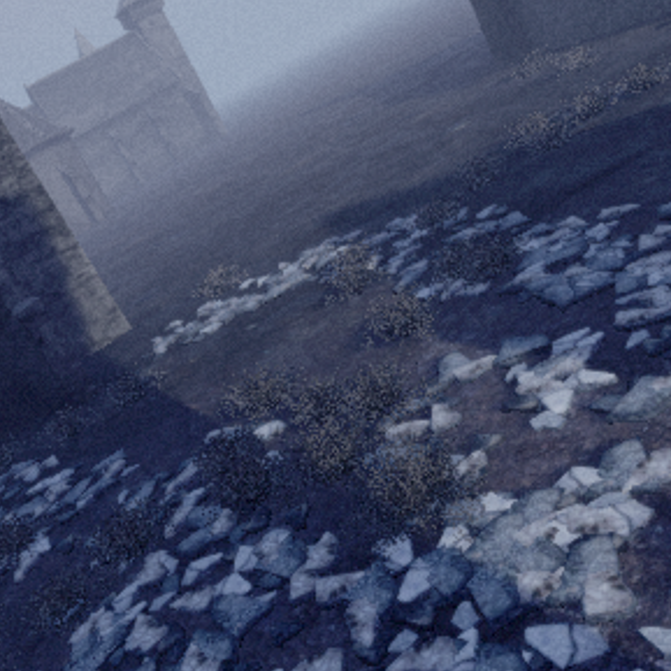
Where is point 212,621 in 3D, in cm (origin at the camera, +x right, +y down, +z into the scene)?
(-113, 256, 656)

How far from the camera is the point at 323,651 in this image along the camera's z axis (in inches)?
222

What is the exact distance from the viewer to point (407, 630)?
5.53 metres

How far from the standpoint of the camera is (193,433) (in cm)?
1068

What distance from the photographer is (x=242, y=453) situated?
334 inches

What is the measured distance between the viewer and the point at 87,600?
7.80 metres

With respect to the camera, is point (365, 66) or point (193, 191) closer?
point (193, 191)

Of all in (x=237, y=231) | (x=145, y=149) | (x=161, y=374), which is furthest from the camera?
(x=145, y=149)

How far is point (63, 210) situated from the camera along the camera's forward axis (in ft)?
179

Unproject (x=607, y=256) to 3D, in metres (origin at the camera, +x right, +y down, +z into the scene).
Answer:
(3.18, -0.95, 9.46)

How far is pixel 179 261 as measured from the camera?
78.1 feet

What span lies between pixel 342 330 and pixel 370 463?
4140 mm

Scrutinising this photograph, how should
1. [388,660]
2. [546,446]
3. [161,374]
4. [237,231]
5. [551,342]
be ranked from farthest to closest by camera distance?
[237,231]
[161,374]
[551,342]
[546,446]
[388,660]

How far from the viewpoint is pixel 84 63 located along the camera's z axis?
7083 centimetres

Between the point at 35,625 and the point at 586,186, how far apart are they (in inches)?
394

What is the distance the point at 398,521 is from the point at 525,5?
72.9ft

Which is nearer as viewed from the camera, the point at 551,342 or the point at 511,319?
the point at 551,342

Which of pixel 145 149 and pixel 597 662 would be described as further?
pixel 145 149

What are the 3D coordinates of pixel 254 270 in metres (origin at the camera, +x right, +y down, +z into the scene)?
(-2.04, -1.57, 17.77)

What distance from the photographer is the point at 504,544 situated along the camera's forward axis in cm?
585

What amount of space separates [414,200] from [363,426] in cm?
883

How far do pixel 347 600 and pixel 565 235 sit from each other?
6.52 meters

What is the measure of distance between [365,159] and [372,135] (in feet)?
12.7
